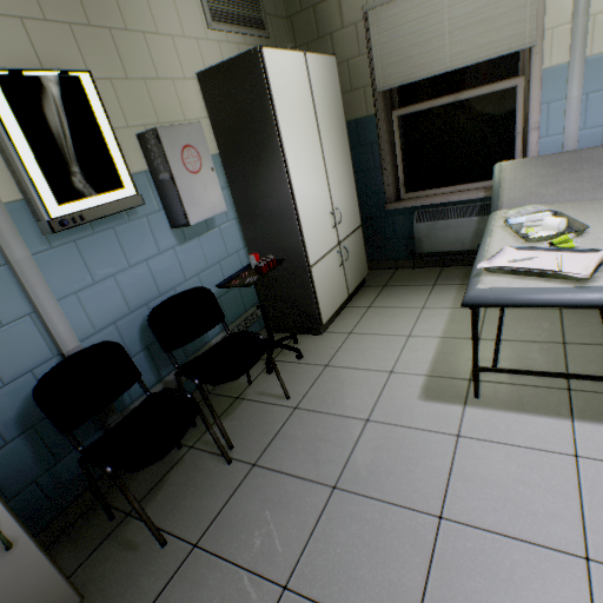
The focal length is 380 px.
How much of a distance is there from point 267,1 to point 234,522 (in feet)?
13.7

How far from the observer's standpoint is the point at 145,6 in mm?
2463

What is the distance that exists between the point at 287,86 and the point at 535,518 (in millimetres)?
2900

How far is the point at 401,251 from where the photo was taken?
169 inches

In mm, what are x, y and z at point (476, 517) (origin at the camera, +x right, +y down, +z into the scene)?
(731, 910, 1528)

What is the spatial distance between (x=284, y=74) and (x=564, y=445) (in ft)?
9.19

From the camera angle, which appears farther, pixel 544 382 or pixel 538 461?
pixel 544 382

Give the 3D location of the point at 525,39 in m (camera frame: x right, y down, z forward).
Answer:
(1.72, -1.99, 3.07)

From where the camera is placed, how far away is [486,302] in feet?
5.84

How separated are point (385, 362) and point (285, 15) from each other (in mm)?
3457

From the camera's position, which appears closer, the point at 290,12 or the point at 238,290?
the point at 238,290

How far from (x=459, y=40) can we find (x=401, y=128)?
0.82 metres

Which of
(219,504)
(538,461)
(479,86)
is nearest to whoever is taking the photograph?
(538,461)

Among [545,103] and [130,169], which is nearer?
[130,169]

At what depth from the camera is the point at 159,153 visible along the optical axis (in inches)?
92.5

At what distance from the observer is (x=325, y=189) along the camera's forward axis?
3.27 metres

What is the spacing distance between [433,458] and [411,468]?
126 mm

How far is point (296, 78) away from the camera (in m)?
2.86

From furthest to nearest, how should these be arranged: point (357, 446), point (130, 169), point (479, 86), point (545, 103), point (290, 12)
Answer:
point (290, 12), point (479, 86), point (545, 103), point (130, 169), point (357, 446)

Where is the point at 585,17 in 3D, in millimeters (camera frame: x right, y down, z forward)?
(2030, -2015, 2884)

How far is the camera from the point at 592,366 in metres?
2.21

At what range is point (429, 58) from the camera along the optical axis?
340cm

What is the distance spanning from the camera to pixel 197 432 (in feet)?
8.01
